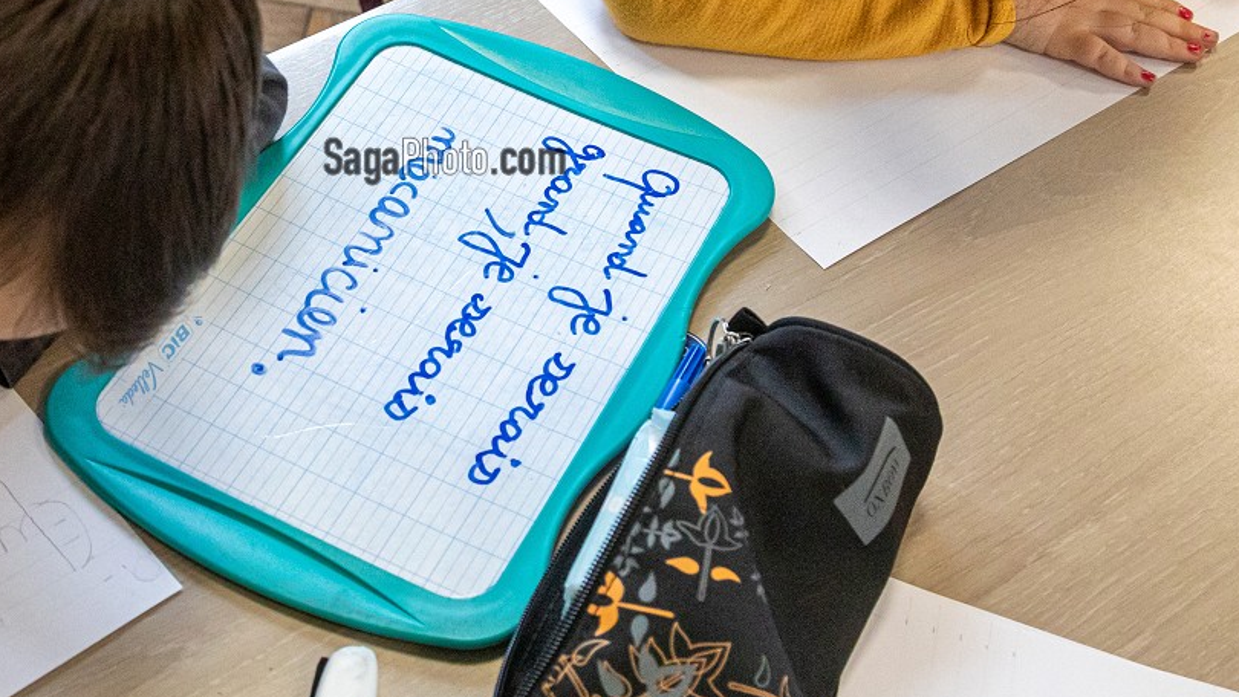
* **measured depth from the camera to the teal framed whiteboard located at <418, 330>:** 1013 mm
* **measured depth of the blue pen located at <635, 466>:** 945 mm
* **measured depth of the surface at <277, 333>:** 1009 mm
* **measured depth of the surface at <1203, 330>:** 1045 mm
